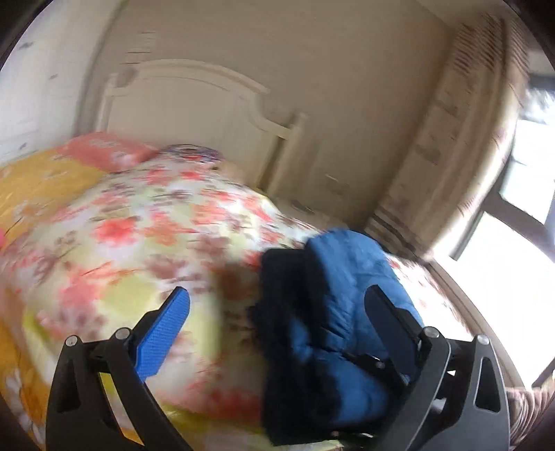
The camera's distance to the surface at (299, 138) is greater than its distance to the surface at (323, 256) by 104cm.
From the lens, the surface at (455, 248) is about 103cm away.
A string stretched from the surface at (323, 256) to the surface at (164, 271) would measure 21cm.
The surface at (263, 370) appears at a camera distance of 21cm.
